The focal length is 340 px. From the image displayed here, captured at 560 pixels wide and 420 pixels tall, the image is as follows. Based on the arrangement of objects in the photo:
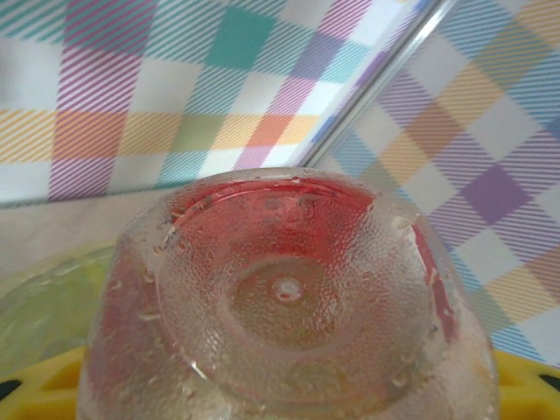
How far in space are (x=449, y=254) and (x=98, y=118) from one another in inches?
27.34

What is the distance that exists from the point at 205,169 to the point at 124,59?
0.306m

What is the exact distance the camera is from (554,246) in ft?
1.961

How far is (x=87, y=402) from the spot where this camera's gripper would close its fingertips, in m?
0.049

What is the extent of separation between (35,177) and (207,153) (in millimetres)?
282

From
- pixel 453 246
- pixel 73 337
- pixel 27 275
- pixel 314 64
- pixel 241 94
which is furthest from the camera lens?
pixel 453 246

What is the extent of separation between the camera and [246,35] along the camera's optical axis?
47.8 cm

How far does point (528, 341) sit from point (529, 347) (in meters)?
0.012

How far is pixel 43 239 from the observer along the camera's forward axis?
477 millimetres

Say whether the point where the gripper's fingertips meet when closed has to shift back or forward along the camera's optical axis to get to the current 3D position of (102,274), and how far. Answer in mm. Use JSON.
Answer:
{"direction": "forward", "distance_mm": 133}

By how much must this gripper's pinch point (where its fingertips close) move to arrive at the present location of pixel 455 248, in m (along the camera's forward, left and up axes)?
(0.624, -0.378, -0.044)

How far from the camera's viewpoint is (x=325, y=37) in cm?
56.9

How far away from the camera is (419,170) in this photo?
0.741 meters

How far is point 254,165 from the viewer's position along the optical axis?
2.619ft

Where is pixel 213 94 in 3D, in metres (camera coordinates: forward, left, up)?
(0.537, 0.096, 0.183)

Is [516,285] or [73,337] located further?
[516,285]

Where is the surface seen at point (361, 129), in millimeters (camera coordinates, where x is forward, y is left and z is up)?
(820, -207, 194)

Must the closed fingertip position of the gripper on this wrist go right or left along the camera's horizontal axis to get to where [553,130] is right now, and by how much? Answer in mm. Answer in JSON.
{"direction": "right", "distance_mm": 467}

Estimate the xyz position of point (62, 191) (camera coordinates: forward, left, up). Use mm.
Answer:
(524, 327, 31)

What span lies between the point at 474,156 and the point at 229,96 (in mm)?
479

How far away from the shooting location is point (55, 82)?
0.385m

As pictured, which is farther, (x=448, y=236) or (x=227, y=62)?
(x=448, y=236)

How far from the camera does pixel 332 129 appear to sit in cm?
84.2

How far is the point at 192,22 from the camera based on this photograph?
41.6 cm

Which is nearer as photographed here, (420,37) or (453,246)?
(420,37)

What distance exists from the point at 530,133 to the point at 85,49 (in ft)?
2.269

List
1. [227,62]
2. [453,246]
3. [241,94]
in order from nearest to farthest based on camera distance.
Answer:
1. [227,62]
2. [241,94]
3. [453,246]
